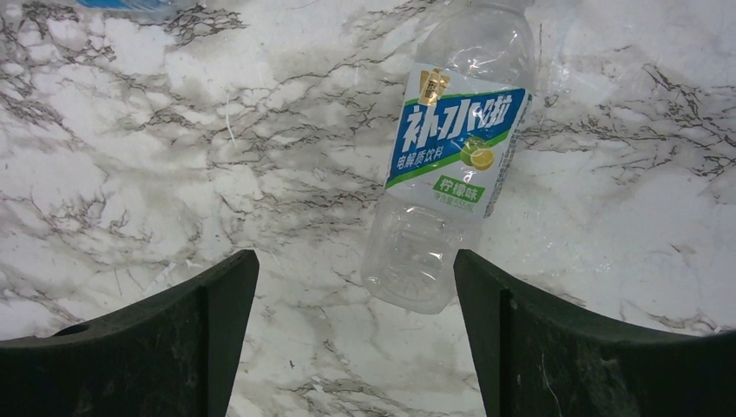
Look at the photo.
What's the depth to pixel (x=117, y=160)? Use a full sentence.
Looking through the camera, pixel (x=117, y=160) is about 13.0 in away.
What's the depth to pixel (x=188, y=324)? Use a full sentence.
Looking through the camera, pixel (x=188, y=324) is about 3.7 in away.
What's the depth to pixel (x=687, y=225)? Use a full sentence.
Looking through the camera, pixel (x=687, y=225) is about 9.0 in away.
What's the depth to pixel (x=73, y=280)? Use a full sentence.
Looking through the camera, pixel (x=73, y=280) is about 15.5 in away.
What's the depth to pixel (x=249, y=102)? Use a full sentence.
Looking through the camera, pixel (x=249, y=102) is about 11.1 in away.
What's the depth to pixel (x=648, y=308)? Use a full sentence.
Looking through the camera, pixel (x=648, y=308) is about 9.8 in away.
